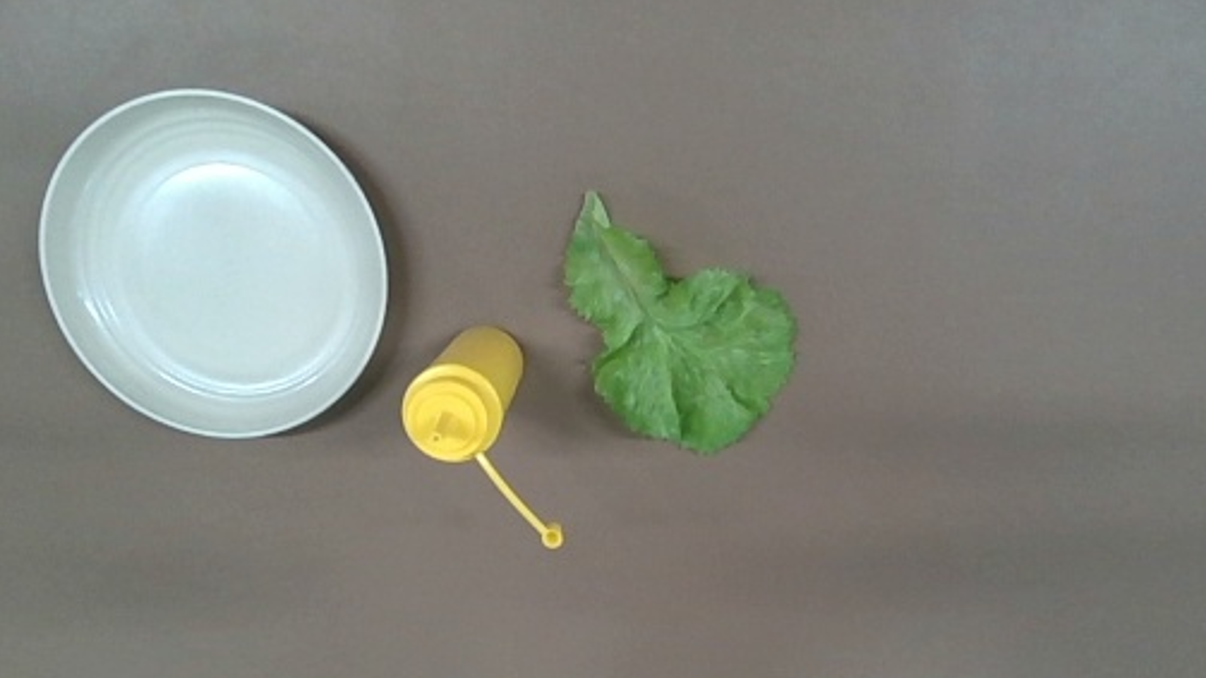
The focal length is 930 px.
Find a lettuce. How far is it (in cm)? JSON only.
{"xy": [686, 350], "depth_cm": 56.2}
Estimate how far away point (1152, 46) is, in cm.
52.4
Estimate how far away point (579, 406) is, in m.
0.583
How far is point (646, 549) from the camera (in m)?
0.612
